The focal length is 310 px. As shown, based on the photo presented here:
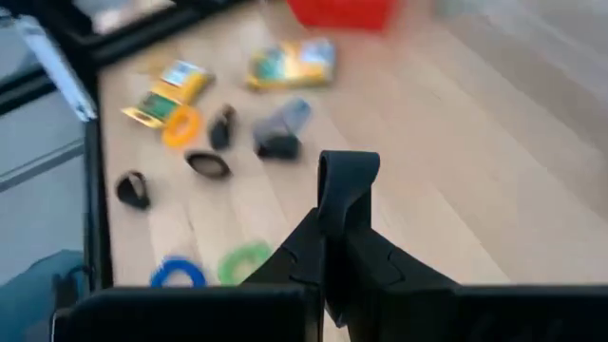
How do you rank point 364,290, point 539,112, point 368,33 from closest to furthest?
point 364,290, point 539,112, point 368,33

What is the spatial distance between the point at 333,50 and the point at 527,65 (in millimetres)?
220

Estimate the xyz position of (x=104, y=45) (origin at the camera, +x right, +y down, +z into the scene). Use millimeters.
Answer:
(-330, -209, 511)

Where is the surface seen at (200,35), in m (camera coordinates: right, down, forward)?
(-0.163, -0.217, 0.494)

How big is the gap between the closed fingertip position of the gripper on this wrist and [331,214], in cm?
1.9

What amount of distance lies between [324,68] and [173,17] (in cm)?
30.3

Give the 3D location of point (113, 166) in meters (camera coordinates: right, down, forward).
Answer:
(-0.242, -0.004, 0.392)

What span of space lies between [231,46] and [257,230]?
300mm

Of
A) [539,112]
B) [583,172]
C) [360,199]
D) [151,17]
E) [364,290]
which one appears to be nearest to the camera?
[364,290]

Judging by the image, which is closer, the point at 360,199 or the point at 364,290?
the point at 364,290

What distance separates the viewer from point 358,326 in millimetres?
76

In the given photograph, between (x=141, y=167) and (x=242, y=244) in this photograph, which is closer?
(x=242, y=244)

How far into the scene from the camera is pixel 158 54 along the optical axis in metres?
0.495

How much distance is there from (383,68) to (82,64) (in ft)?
1.508

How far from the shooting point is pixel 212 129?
1.185 feet

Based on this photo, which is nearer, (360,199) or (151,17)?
(360,199)

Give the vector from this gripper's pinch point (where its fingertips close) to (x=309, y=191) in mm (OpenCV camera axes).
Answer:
(-4, 3, 204)

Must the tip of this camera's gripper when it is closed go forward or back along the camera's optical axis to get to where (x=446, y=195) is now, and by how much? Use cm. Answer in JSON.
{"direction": "forward", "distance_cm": 17.2}

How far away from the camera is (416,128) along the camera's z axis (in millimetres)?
323

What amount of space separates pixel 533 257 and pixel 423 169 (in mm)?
112

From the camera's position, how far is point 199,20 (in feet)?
1.682

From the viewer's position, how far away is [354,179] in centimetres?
9.6

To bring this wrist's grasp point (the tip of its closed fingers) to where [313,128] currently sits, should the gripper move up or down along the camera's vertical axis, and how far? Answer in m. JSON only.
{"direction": "up", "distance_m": 0.066}

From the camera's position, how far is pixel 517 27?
0.362m

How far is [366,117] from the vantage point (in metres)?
0.344

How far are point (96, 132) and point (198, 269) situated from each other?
10.87 inches

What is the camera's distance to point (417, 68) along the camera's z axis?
0.363 meters
